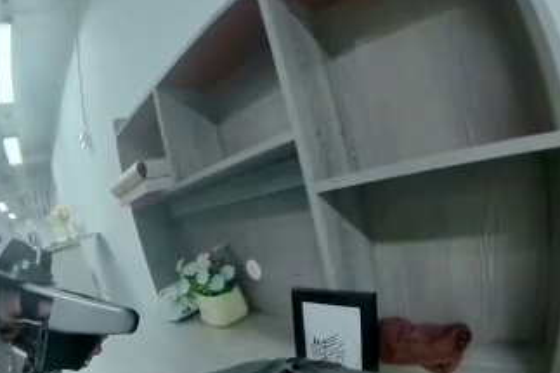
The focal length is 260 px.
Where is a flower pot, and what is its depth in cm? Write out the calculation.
Position in the image: (222, 311)
Edge pixels: (201, 313), (247, 302)
Size in the image = √((247 - 201)² + (313 - 302)²) = 47 px
Real size ≈ 11.6 cm
Depth = focal length · real size / size in the image = 260 · 11.6 / 47 = 64.2 cm
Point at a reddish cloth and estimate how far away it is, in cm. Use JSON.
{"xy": [434, 347], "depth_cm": 31.7}
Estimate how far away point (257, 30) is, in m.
0.371
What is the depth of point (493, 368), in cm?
26.6
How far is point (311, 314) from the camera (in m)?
0.318
